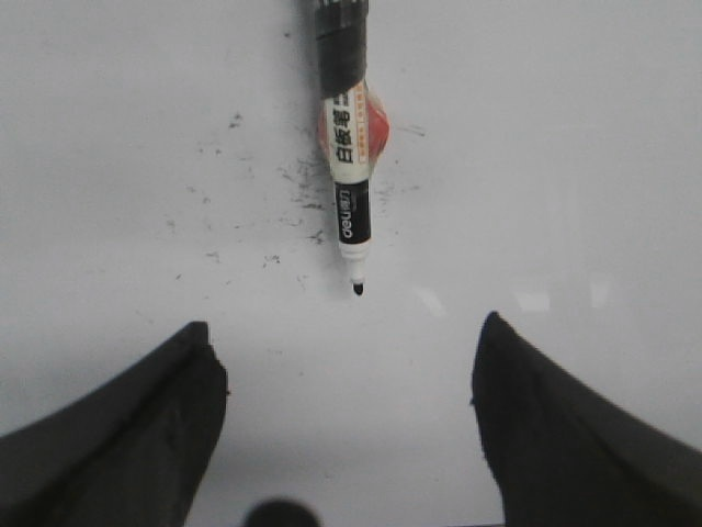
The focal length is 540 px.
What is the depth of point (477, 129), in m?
0.24
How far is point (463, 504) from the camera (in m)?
0.35
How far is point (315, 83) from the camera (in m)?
0.22
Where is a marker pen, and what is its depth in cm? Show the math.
Location: (354, 129)
Endpoints: (323, 148), (383, 146)
Span in the image = sqrt((383 - 323)**2 + (148 - 146)**2) = 60 px
Real span ~ 2.5 cm
Depth = focal length * real span / span in the image = 540 * 2.5 / 60 = 22.5 cm
